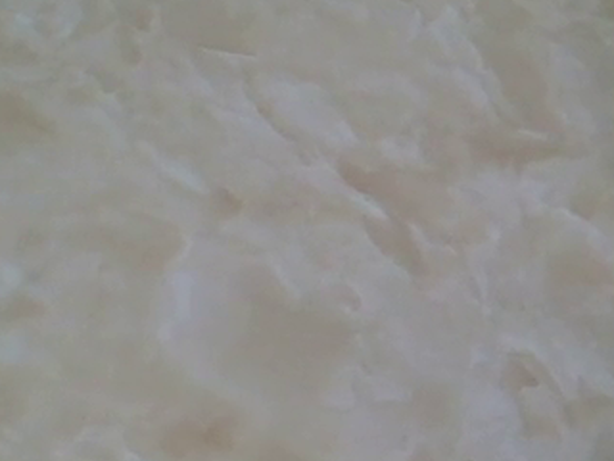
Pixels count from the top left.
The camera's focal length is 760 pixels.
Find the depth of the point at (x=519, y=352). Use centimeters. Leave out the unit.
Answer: 27.0
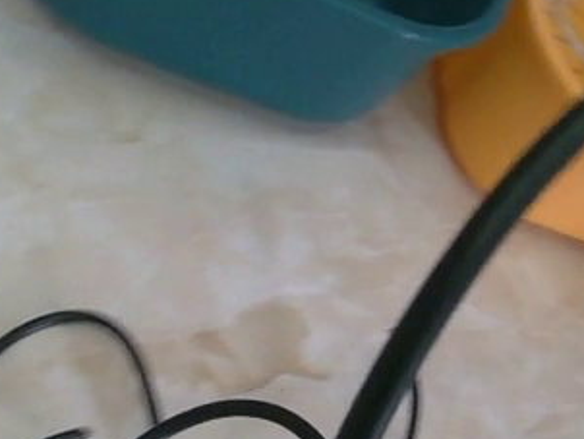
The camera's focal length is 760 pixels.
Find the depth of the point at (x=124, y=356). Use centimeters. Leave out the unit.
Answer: 20.5
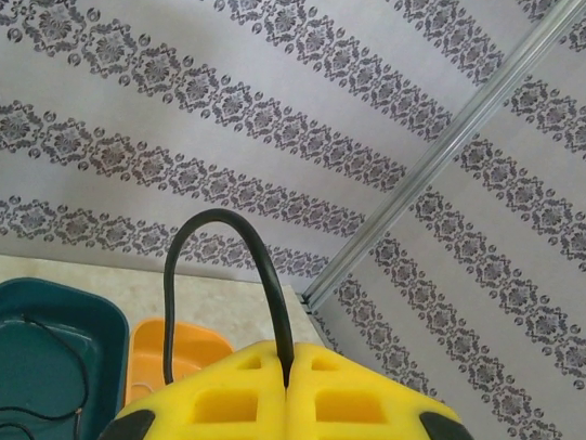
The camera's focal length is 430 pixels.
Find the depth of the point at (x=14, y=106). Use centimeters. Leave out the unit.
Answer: 47.3
